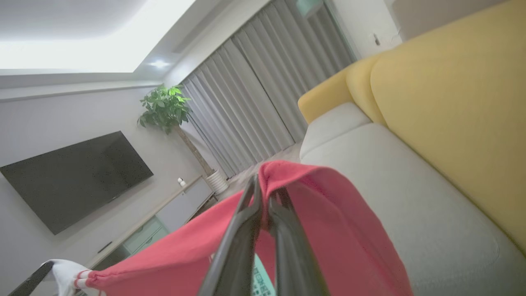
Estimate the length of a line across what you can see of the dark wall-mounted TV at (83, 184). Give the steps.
Physical size: about 71.6 cm
Opposite edges: (62, 148), (98, 208)
Size in pixels = sqrt((98 - 62)^2 + (208 - 148)^2) = 70 px
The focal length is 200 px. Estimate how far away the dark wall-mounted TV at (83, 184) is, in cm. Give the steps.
Depth = focal length * physical size / size in pixels = 200 * 71.6 / 70 = 204.6 cm
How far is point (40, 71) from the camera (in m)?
1.957
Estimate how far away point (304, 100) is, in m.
2.565
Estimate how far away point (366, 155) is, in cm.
87.8
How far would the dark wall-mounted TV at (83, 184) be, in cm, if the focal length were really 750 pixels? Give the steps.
Depth = focal length * physical size / size in pixels = 750 * 71.6 / 70 = 767.1 cm
